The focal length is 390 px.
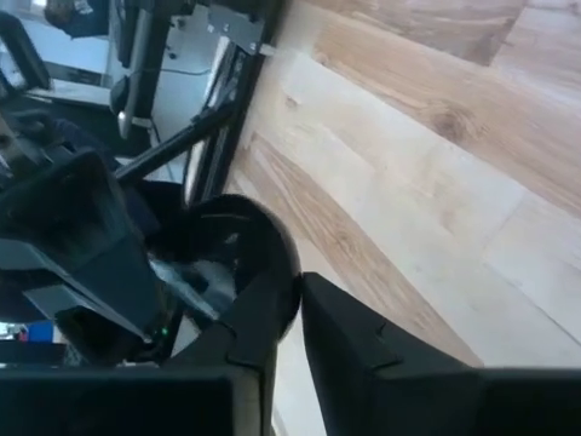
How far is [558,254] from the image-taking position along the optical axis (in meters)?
0.197

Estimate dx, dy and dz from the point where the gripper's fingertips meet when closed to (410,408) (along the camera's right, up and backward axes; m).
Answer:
(0.015, -0.005, 0.060)

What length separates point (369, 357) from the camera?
0.063 meters

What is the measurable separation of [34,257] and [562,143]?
244 mm

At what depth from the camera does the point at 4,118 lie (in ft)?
0.468

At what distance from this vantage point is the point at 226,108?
1.626ft

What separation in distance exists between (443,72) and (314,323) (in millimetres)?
223

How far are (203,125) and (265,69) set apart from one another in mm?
102

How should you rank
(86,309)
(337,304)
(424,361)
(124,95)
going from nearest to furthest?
(424,361) < (337,304) < (86,309) < (124,95)

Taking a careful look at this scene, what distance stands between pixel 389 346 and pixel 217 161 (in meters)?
0.494

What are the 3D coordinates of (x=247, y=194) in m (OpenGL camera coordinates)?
(-0.055, 0.029, -0.489)

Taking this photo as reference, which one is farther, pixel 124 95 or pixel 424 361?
pixel 124 95

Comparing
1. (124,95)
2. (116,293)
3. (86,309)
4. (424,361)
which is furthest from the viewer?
(124,95)

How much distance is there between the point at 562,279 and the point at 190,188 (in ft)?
1.665

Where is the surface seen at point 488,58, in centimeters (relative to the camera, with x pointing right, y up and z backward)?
(11.1, 9.0, -23.4)

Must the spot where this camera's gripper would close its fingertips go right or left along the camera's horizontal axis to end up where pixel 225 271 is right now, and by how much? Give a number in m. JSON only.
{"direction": "left", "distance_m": 0.023}

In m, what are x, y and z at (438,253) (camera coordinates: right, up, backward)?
(0.091, -0.022, -0.252)

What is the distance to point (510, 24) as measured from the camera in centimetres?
22.6

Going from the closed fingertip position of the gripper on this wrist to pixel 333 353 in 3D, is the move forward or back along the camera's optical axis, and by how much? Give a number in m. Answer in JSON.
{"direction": "back", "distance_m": 0.031}

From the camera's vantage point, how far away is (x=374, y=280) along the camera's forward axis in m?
0.295

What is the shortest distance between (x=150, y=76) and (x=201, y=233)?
91.1cm

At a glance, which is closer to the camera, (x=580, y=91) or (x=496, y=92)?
(x=580, y=91)

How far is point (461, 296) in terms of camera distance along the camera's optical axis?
237 mm

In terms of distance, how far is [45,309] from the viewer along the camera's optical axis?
17.8 cm

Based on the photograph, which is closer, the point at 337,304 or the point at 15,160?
the point at 337,304

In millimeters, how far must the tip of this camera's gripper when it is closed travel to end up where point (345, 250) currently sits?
220

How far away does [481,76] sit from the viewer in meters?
0.237
